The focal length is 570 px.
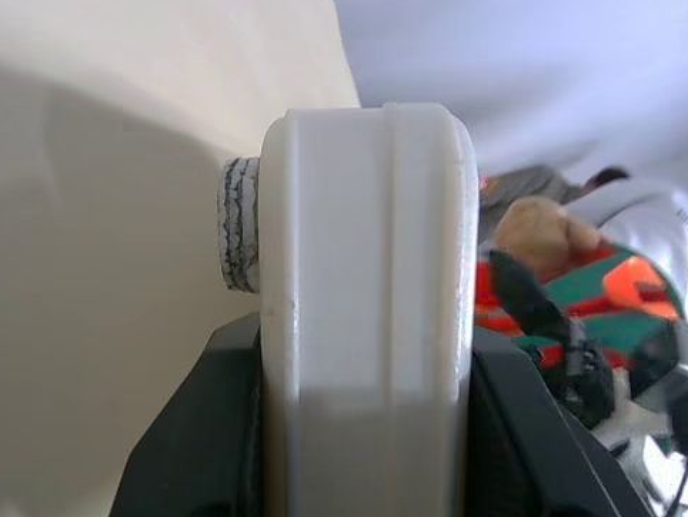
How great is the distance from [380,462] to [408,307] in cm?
1.9

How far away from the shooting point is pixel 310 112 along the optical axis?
7.0cm

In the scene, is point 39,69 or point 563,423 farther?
point 39,69

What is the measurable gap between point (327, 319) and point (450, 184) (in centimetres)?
2.1

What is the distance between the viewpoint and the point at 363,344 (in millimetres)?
66

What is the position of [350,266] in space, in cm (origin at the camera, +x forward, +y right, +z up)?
(6.6, 0.1, -0.1)

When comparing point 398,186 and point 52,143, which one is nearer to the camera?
point 398,186

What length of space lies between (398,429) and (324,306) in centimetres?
1.7

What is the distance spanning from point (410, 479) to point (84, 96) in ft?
0.347

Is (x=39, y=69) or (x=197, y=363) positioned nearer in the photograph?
(x=197, y=363)

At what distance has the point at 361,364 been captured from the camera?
66 millimetres

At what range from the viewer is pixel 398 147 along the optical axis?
68 mm

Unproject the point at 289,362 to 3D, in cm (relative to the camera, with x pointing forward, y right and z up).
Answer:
(6.5, -0.6, -1.2)

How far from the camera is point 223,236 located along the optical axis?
0.261 feet

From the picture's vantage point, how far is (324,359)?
0.066 metres

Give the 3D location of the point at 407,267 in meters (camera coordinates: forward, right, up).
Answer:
(0.066, 0.007, -0.001)

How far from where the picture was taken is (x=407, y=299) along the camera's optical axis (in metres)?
0.066

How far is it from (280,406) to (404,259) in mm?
23

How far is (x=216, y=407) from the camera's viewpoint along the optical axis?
0.199 feet

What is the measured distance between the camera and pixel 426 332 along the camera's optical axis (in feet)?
0.216
